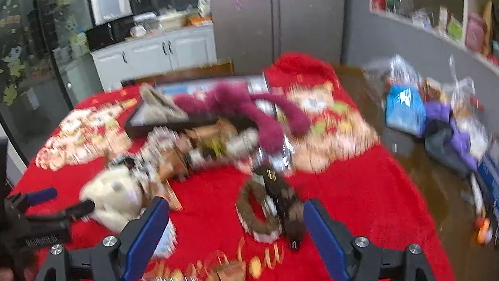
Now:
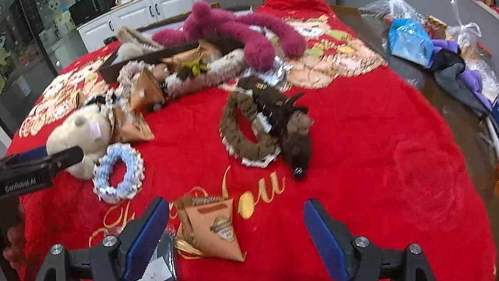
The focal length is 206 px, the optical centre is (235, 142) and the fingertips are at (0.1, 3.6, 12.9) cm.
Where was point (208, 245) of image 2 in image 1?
out of view
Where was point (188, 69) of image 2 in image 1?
[210, 149]
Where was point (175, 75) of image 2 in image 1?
[199, 153]
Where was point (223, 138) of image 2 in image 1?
[239, 216]
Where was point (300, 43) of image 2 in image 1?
[306, 123]
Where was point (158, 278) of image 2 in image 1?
out of view
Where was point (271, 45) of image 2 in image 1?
[280, 128]
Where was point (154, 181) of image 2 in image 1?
[184, 245]
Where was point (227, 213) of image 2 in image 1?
[243, 274]
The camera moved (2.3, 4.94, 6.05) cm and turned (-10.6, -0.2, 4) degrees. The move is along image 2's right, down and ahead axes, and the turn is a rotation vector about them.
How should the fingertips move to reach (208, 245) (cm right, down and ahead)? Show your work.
Match in image 1: out of view, so can't triangulate
Estimated depth ≈ 11.9 cm
Right of the camera ≈ -1.7 cm
Down from the camera ≈ 6.6 cm
From the fingertips = (right, down, depth) - fingertips = (-1.7, 6.6, 11.9) - (0.1, 3.6, 12.9) = (-1.8, 3.0, -1.0) cm
Would the fingertips close on that exact spot? no
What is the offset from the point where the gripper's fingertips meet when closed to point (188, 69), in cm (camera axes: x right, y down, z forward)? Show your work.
Match in image 1: (210, 149)
Lens distortion: too large to triangulate
Estimated depth ≈ 24.4 cm
Right of the camera ≈ -6.0 cm
Down from the camera ≈ -9.2 cm
From the fingertips = (right, down, depth) - fingertips = (-6.0, -9.2, 24.4) - (0.1, 3.6, 12.9) = (-6.1, -12.8, 11.5) cm
Would the fingertips close on that exact spot? no
